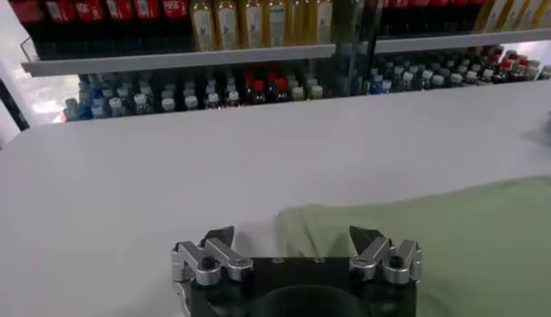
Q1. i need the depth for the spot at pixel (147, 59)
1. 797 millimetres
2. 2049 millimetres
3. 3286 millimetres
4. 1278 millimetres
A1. 1.

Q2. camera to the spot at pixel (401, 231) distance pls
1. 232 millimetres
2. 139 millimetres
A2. 1.

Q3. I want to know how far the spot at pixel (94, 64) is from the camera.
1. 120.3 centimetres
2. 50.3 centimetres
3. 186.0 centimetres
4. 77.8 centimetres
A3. 4.

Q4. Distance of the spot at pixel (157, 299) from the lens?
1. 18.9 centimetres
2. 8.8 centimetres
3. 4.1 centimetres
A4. 1.

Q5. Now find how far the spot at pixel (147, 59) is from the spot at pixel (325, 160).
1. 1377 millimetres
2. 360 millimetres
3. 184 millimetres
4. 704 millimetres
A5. 4.

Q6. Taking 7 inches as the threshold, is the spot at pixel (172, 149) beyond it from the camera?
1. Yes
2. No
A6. 1.

